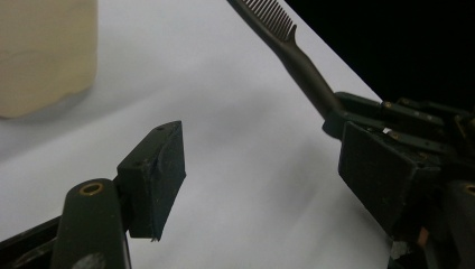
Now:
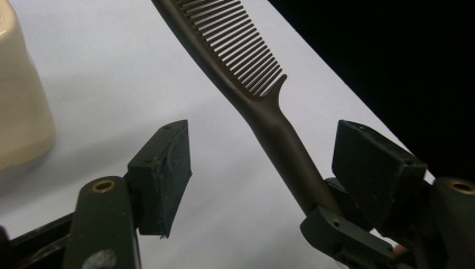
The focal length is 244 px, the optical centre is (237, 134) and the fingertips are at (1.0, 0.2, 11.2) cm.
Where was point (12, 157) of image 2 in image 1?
[70, 86]
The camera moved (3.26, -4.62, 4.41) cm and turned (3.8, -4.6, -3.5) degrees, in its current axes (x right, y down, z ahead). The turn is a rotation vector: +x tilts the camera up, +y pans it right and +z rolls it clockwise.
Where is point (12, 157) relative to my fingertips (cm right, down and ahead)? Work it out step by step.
Same point in image 1: (70, 86)
Lens distortion: small
Without the rotation = (70, 86) rotated by (-3.8, 4.6, 3.5) degrees = (102, 96)
Shift in x = 102 - 12 = 90 px
Pixels from centre = 102 - 237 = -135 px
Depth = (focal length * move right - pixels from centre * move ahead) / shift = (244 * 3.26 - (-135) * 4.41) / 90 = (795.44 - (-595.35)) / 90 = 1390.79 / 90 = 15.5 cm
Right of the camera = (x - centre x) * depth / focal length = (12 - 237) * 15.5 / 244 = -14.3 cm
Down from the camera = (y - centre y) * depth / focal length = (157 - 134) * 15.5 / 244 = 1.5 cm
Offset = (right, down, depth) - fingertips = (-14.3, 1.5, 15.5) - (1.0, 0.2, 11.2) = (-15.3, 1.3, 4.3) cm
Would closing now pinch that exact spot? no
